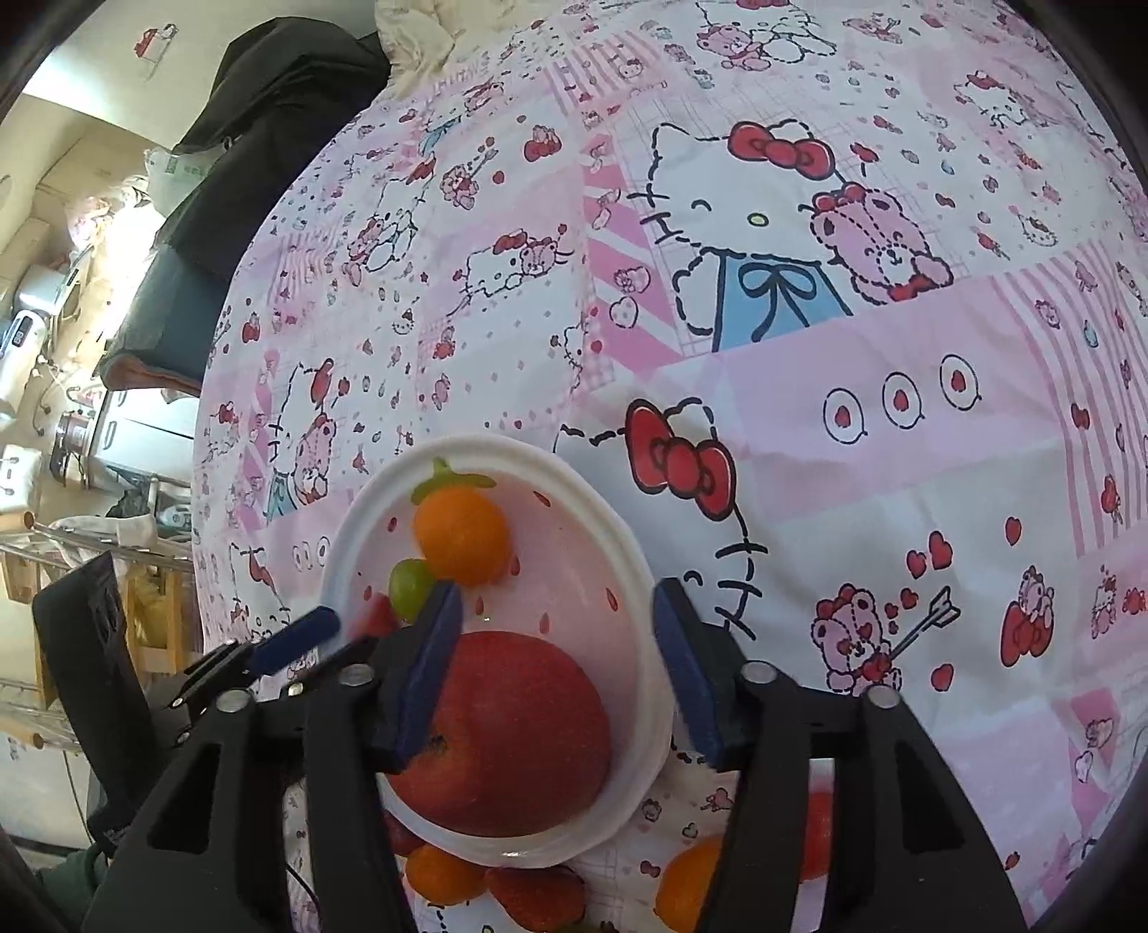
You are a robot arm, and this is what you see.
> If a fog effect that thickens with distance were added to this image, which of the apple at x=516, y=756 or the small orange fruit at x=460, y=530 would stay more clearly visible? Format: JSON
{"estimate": "the apple"}
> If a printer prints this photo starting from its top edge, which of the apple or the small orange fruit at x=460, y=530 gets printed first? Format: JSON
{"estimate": "the small orange fruit"}
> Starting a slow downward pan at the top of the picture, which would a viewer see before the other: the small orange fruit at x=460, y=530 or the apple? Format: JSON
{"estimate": "the small orange fruit"}
